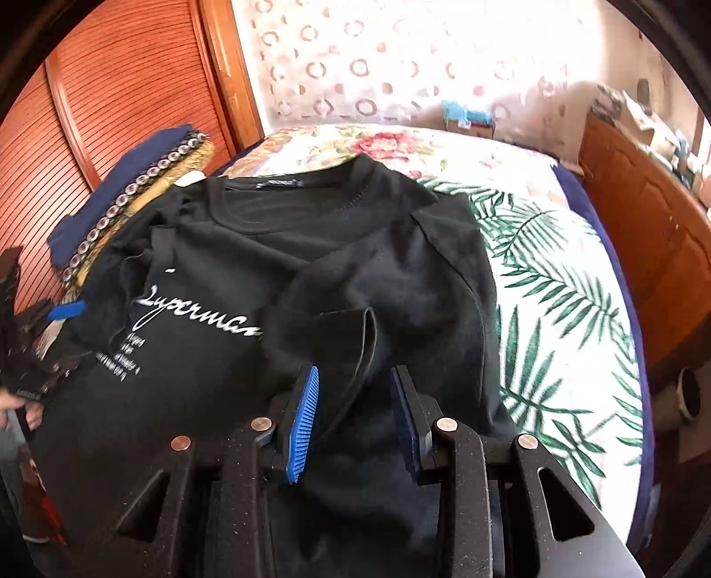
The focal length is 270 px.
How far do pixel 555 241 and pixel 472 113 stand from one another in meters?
1.638

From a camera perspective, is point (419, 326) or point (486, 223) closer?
point (419, 326)

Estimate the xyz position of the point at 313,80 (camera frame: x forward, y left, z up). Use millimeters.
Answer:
(1435, 283, 1546)

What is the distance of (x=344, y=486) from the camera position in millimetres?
97

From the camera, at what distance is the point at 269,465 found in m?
0.061

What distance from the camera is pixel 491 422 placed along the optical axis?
0.353 ft

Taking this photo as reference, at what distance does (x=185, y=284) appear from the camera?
0.187m

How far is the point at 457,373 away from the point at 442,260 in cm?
7.8

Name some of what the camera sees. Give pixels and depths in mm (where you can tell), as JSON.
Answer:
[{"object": "red louvred wardrobe door", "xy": [111, 89]}, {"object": "leaf-print bedspread", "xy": [556, 276], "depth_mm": 161}]

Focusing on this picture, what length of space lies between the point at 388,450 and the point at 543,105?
1.939 meters

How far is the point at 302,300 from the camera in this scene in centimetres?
15.8

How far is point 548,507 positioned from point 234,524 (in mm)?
75

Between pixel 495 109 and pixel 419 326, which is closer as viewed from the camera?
pixel 419 326

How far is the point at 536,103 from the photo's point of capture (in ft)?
3.493

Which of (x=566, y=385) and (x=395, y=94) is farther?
(x=395, y=94)

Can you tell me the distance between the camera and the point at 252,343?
0.151 meters

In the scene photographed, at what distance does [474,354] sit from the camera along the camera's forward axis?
0.126 meters

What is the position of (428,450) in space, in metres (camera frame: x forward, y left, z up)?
(0.068, -0.020, -0.040)
